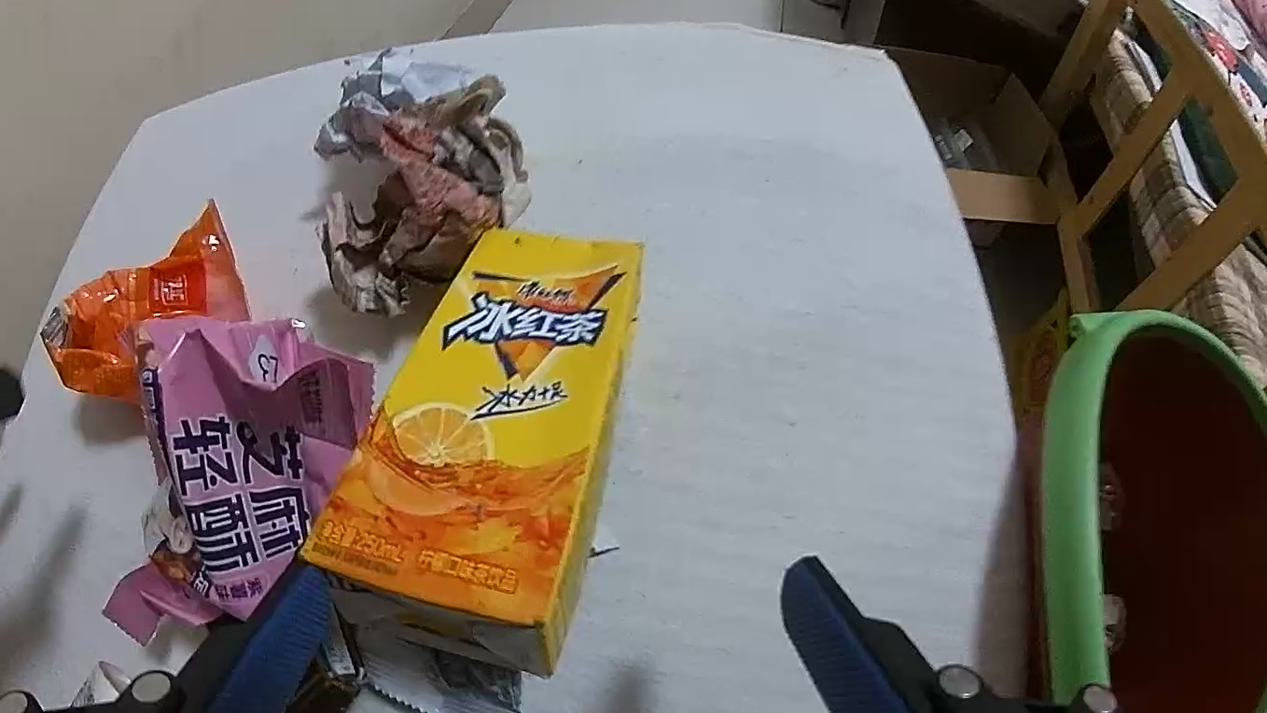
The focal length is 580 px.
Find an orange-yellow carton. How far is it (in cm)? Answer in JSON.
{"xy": [453, 532], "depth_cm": 11.6}
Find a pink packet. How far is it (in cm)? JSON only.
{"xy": [257, 418], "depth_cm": 13.9}
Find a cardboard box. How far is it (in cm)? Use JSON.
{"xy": [956, 93], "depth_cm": 55.6}
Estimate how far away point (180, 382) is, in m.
0.125
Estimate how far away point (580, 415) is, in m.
0.139
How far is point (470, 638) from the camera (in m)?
0.119
